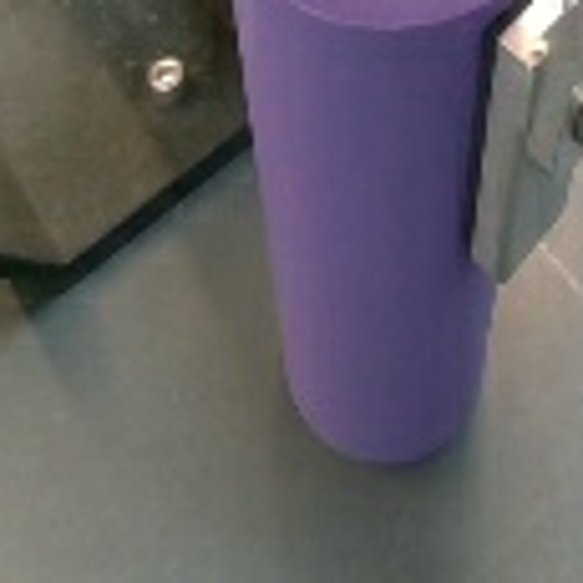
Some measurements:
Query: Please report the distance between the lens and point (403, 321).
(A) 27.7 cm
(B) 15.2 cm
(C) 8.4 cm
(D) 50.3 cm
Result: (B) 15.2 cm
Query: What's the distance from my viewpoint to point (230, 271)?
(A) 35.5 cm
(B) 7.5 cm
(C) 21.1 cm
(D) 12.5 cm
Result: (C) 21.1 cm
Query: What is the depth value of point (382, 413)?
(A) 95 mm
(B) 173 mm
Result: (B) 173 mm
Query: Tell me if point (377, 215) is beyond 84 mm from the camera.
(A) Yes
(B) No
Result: (A) Yes
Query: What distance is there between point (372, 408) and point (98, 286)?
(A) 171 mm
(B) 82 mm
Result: (B) 82 mm
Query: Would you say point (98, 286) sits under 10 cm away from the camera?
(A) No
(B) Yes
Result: (A) No
